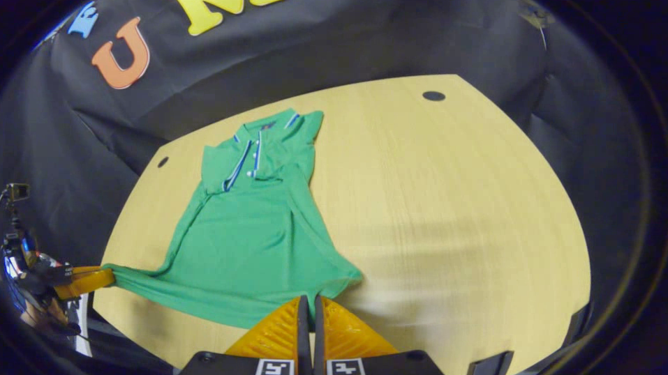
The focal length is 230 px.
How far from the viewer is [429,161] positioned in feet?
1.08

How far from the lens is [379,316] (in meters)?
0.20

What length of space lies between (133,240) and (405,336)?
618 mm

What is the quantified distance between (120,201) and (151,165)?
29.5 centimetres

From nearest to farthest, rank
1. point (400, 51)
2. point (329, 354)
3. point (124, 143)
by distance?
1. point (329, 354)
2. point (400, 51)
3. point (124, 143)

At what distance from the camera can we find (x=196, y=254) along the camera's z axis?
308 mm

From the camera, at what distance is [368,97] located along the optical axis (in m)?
0.50

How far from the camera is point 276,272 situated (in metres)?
0.26

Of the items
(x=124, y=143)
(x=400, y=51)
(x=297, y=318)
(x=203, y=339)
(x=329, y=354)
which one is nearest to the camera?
(x=329, y=354)

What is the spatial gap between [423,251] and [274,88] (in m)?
0.60

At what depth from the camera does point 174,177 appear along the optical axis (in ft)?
1.66

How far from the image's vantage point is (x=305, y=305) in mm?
119

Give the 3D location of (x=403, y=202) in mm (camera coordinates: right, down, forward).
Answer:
(94, 22, 294)

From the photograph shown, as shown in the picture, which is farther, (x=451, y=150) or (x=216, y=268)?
(x=451, y=150)

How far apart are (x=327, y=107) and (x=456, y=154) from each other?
328mm

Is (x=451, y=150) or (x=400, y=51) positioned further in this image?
(x=400, y=51)

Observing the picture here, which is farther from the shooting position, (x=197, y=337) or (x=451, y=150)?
(x=451, y=150)

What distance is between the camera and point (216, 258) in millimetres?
296

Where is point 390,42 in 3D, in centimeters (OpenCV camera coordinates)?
(16.1, -42.8, 45.1)

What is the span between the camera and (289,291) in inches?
9.52

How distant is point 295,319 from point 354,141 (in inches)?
13.89

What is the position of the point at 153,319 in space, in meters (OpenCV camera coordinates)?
(-0.317, 0.268, 0.231)

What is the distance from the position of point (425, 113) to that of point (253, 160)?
0.37 metres
